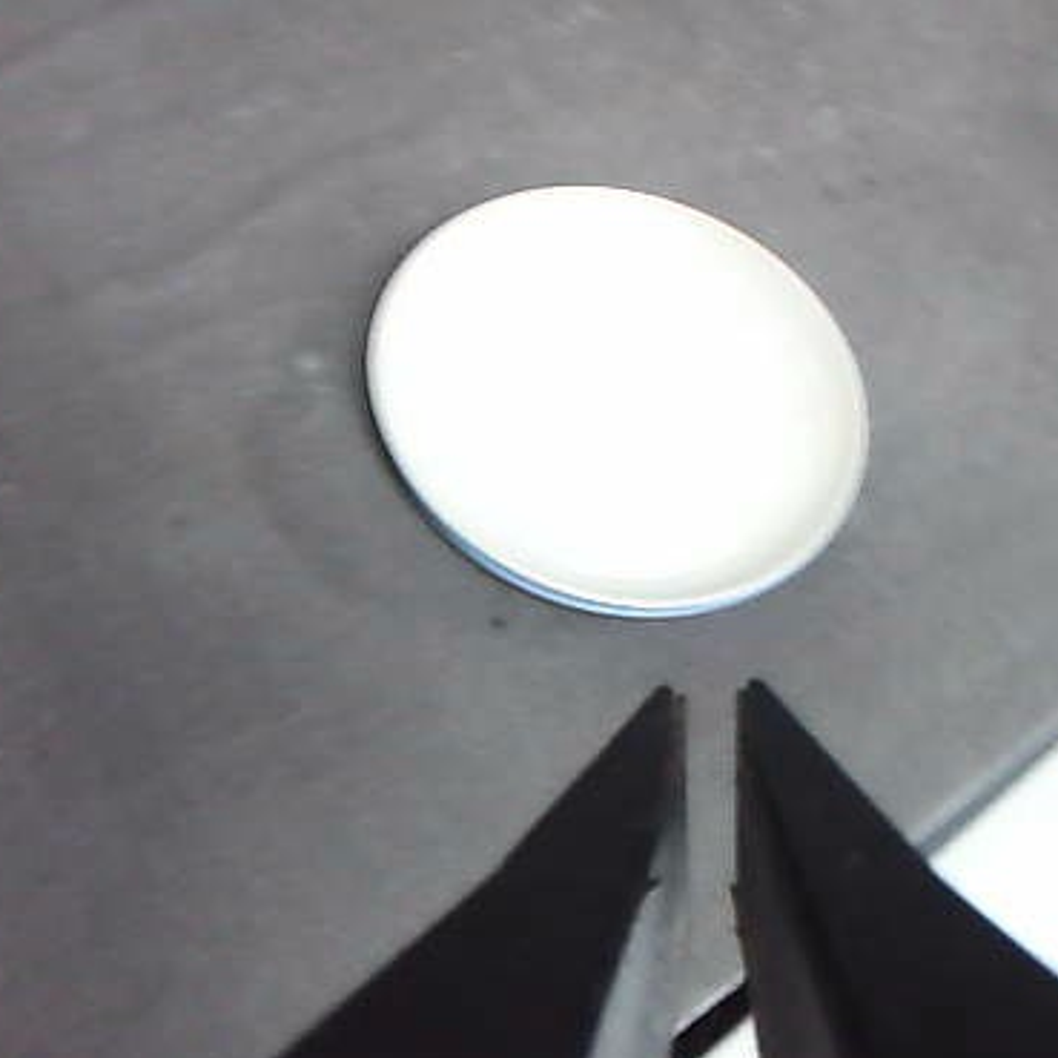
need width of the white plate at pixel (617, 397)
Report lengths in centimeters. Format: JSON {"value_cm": 21.0}
